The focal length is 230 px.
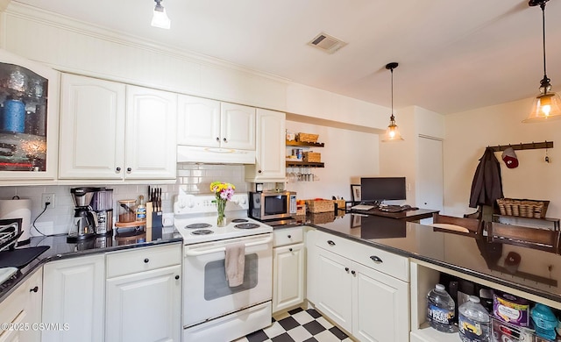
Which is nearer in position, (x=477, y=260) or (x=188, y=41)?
(x=477, y=260)

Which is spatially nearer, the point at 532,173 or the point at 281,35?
the point at 281,35

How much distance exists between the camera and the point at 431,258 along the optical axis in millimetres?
1287

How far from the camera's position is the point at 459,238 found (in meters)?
1.69

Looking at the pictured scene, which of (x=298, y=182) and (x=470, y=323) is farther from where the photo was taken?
(x=298, y=182)

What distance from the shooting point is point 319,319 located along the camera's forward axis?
2.20 meters

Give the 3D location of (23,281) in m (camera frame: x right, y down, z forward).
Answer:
(-1.24, 0.53, 1.13)

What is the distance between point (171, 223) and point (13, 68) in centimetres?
150

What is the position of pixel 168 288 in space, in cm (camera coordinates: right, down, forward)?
(-82, 86, 171)

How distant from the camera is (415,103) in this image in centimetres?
348

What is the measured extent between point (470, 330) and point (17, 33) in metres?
3.19

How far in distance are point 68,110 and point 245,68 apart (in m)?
1.48

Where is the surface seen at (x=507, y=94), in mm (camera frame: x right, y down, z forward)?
(2952, -995, 3035)

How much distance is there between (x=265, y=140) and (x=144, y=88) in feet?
3.89

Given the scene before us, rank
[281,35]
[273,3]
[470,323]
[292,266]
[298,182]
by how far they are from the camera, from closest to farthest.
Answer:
1. [470,323]
2. [273,3]
3. [281,35]
4. [292,266]
5. [298,182]

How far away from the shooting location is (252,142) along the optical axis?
244cm

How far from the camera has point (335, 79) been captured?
8.67 feet

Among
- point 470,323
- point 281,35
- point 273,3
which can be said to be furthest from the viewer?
point 281,35

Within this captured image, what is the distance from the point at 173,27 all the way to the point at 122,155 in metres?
1.05

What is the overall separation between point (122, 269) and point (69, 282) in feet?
0.87

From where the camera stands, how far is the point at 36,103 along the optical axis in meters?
1.53

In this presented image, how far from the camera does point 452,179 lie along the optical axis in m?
3.97

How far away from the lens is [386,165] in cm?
394
